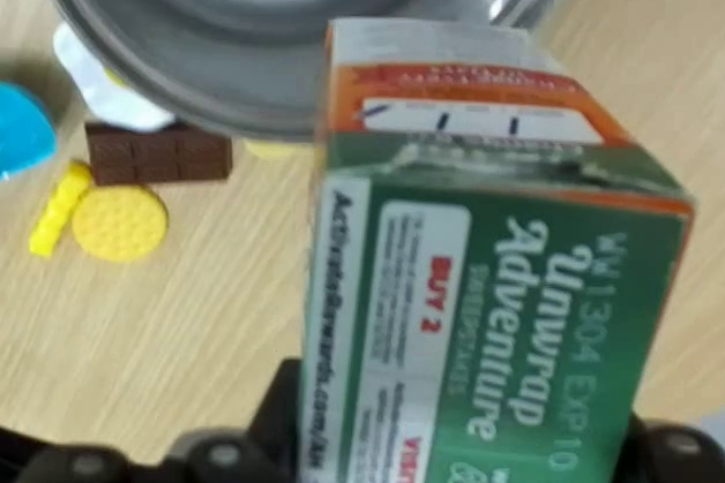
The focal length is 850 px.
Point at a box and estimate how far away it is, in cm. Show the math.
Location: (502, 217)
Edge pixels: (308, 296), (657, 321)
Size in the image = √((657 − 308)² + (321 − 296)²) = 350 px
Real size ≈ 4.8 cm
Distance = focal length × real size ÷ size in the image = 850 × 4.8 ÷ 350 = 11.7 cm
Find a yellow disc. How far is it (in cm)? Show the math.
Location: (117, 223)
Edge pixels: (72, 223), (166, 223)
Size in the image = 166 − 72 = 94 px
Real size ≈ 4.7 cm
Distance = focal length × real size ÷ size in the image = 850 × 4.7 ÷ 94 = 42.5 cm
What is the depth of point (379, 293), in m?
0.12
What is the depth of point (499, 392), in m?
0.12
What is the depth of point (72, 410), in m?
0.52
